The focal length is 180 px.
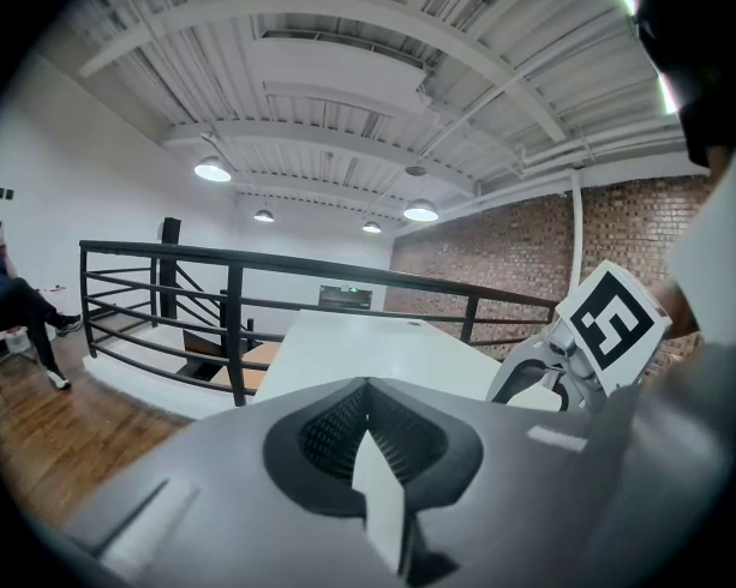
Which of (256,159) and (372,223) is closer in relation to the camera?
(256,159)

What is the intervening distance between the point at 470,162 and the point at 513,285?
6.783 feet

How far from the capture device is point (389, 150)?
7.703 ft

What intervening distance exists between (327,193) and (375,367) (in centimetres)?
464.3

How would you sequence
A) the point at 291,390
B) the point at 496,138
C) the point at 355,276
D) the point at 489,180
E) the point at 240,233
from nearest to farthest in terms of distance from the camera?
the point at 291,390 → the point at 355,276 → the point at 496,138 → the point at 489,180 → the point at 240,233

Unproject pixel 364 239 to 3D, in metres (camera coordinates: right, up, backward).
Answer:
(-0.122, 1.882, -6.060)

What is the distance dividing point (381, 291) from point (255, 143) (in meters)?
5.80

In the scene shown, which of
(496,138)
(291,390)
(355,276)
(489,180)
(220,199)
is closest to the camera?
(291,390)

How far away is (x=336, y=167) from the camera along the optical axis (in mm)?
3270

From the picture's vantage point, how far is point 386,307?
6.62 metres

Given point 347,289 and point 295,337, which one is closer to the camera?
point 295,337

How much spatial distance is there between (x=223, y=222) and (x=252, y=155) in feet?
7.84

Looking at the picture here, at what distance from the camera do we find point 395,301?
597.9 centimetres

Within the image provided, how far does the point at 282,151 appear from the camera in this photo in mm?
2709

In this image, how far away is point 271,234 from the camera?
5.25 m

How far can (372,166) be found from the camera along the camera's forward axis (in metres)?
3.09

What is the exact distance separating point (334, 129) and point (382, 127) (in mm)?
730

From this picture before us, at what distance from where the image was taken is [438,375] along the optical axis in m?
0.39

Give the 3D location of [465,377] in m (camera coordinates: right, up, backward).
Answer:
(0.233, -0.202, -0.387)

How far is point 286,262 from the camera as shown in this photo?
80.3 cm

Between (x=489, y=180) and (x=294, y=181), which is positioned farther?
(x=294, y=181)

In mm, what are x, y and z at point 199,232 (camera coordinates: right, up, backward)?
(-3973, 1438, -3218)

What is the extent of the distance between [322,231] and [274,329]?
11.743 feet
